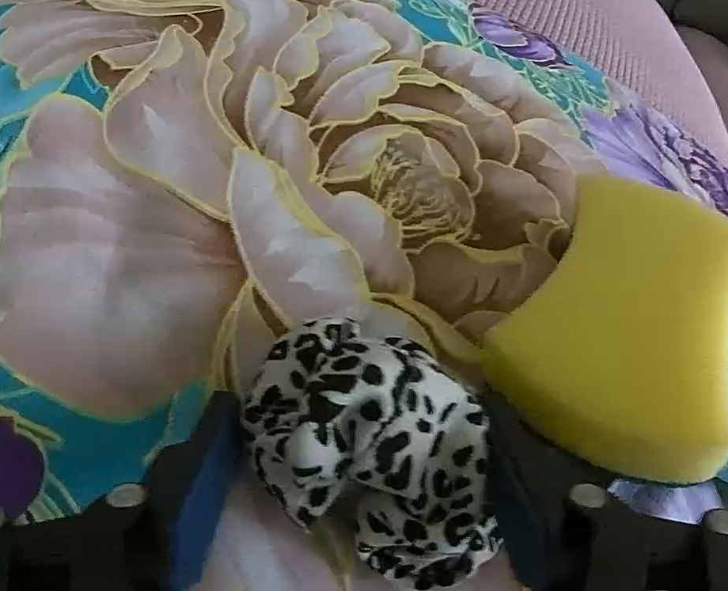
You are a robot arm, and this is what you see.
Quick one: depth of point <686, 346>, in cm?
10.9
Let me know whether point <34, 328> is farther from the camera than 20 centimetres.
No
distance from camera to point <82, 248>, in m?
0.125
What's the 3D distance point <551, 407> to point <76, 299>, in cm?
13.0
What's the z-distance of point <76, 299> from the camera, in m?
0.118
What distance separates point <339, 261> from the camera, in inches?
5.7
